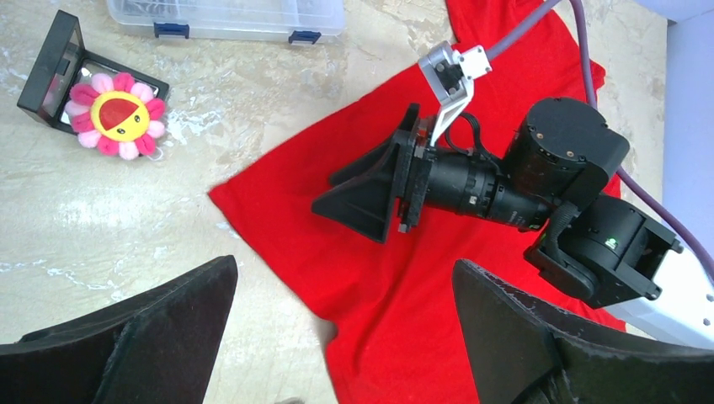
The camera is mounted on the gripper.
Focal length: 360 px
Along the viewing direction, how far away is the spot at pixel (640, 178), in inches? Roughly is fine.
The camera is 27 in from the spot at pixel (640, 178).
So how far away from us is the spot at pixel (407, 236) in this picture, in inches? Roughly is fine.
Looks like 18 in.
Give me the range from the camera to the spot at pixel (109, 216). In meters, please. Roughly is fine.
0.31 m from the camera.
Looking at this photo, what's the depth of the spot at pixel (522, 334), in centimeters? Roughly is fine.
Roughly 8 cm from the viewpoint.
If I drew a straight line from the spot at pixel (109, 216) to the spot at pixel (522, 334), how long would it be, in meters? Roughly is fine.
Best guess: 0.34 m.
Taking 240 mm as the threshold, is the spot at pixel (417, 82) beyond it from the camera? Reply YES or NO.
YES.
